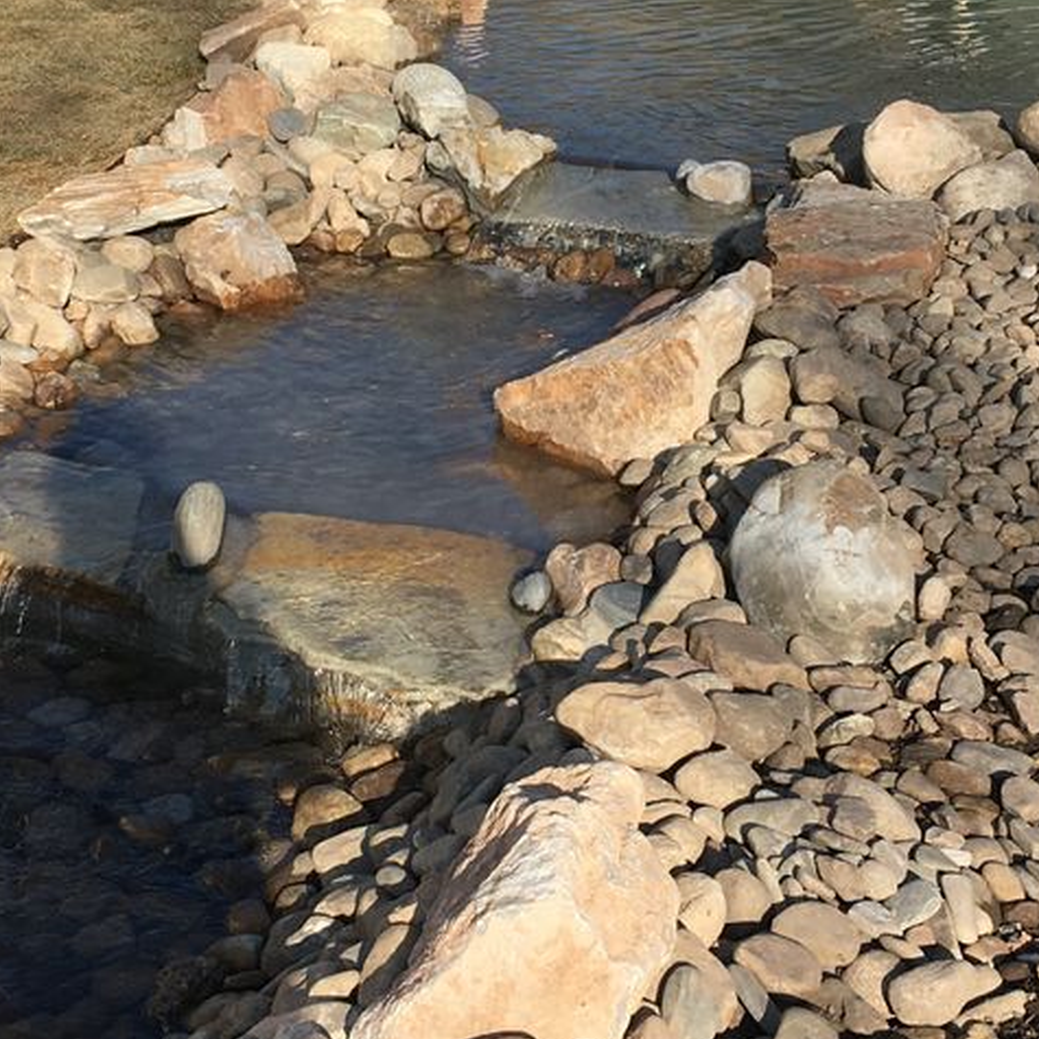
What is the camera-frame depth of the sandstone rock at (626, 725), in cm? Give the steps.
Edges: (555, 717), (714, 717)
Physical span across the line of sight ≈ 29.8 cm
Span in the image = 714 - 555 = 159 px
Focal length ≈ 2220 px
Distance = focal length · physical span / span in the image = 2220 · 29.8 / 159 = 416.1 cm
